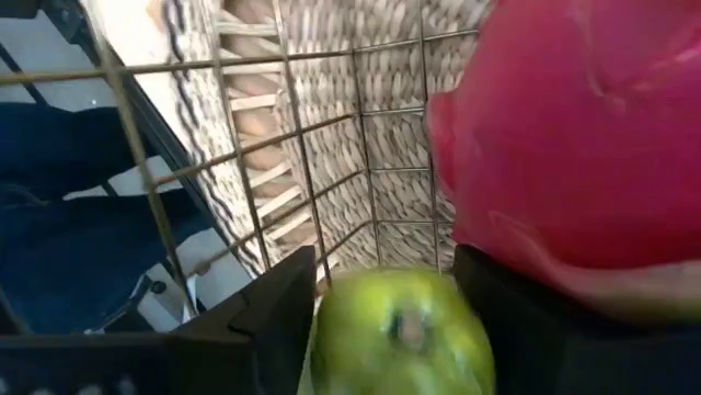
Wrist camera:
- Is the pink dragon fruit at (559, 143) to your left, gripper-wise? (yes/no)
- No
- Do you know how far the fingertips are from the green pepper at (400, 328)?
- 3.7cm
